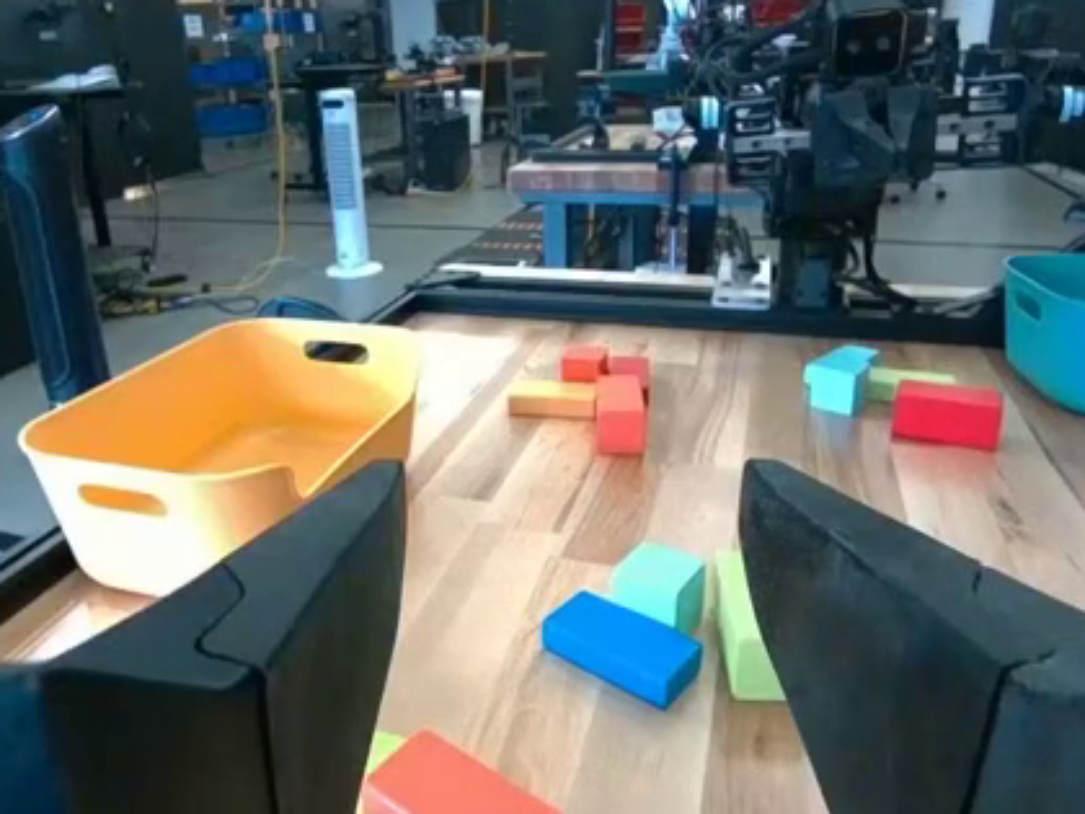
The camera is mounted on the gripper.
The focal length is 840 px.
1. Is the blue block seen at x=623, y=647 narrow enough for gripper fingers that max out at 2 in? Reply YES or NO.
YES.
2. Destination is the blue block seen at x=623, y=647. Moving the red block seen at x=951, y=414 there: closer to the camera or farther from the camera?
Closer.
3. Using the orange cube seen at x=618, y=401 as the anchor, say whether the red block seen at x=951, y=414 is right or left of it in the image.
Right.
